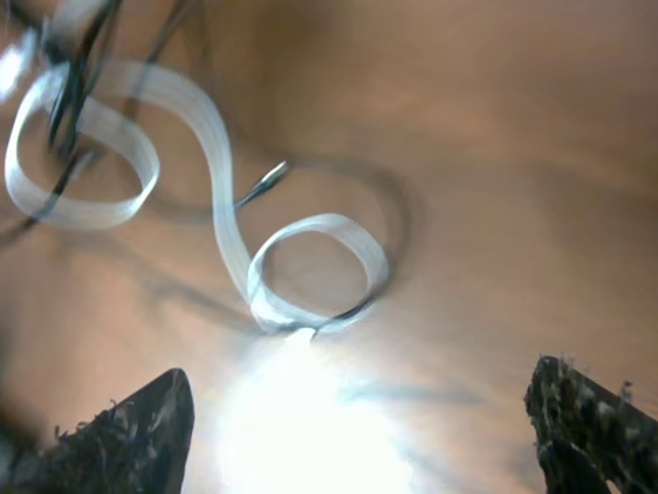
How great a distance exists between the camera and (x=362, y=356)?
35.2cm

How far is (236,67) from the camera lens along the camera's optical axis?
410 millimetres

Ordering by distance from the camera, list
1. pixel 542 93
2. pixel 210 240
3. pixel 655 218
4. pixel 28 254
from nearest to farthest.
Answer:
pixel 655 218 → pixel 542 93 → pixel 210 240 → pixel 28 254

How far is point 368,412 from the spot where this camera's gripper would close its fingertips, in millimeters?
270

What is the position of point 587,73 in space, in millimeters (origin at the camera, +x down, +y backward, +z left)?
(-135, -333, -201)

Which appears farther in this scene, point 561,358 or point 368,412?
point 368,412

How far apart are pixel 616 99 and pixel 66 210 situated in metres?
0.491

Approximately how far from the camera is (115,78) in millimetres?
442

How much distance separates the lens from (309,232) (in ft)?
1.231

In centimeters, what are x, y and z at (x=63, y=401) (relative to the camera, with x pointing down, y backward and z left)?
(14.1, -41.7, 24.3)

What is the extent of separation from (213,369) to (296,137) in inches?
8.31

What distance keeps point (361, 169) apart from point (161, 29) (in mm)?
249

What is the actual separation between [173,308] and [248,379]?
9.3 centimetres

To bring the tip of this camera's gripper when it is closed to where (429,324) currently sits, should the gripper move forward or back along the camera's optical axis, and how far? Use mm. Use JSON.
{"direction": "forward", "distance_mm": 247}

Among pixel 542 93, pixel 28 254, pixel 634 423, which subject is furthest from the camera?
pixel 28 254

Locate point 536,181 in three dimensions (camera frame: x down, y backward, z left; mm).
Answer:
(-50, -334, -160)

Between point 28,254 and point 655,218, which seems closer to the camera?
point 655,218

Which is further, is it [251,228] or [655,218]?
[251,228]

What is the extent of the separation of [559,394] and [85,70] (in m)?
0.512

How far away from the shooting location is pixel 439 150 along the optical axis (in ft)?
1.166

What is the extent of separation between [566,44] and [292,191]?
249mm

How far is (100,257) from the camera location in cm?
42.4

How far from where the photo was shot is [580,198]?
32.5 centimetres

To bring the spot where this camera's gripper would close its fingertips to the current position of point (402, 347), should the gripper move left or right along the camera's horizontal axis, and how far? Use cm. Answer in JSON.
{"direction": "right", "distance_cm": 5.3}

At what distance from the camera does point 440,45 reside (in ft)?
1.197

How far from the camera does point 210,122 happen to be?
1.347ft

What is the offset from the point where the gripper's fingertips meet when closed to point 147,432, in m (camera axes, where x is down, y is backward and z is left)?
(0.000, 0.011, 0.038)
